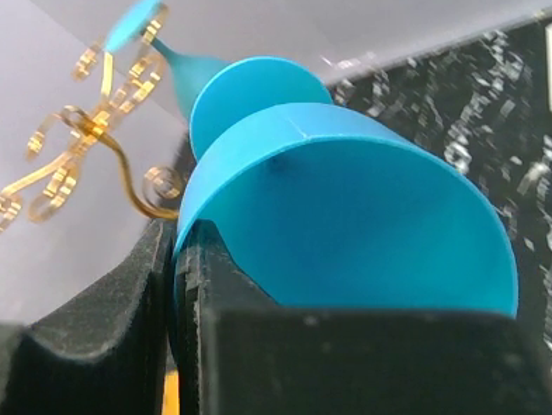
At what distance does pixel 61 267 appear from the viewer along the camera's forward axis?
879mm

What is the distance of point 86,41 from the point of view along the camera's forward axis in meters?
0.94

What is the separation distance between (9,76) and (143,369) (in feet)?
2.90

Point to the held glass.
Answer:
(349,218)

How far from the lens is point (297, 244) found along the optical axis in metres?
0.18

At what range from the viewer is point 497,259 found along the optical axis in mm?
137

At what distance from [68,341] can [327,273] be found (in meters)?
0.12

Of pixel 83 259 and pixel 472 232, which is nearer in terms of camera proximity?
pixel 472 232

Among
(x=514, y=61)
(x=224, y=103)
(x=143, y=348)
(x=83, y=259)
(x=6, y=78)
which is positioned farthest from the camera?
(x=83, y=259)

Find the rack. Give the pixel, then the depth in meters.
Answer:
(90, 141), 0.463 meters

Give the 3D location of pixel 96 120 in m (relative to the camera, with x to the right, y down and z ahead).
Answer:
(-0.157, -0.076, 0.465)

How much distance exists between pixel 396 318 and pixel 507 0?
735mm

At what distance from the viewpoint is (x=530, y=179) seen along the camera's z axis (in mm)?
550

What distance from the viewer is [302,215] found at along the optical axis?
18.5 centimetres

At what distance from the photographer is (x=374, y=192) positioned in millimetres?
171

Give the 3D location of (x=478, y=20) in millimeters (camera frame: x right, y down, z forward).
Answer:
(249, -232, 700)

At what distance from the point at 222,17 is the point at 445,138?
1.266 ft

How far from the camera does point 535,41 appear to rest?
63.2 centimetres
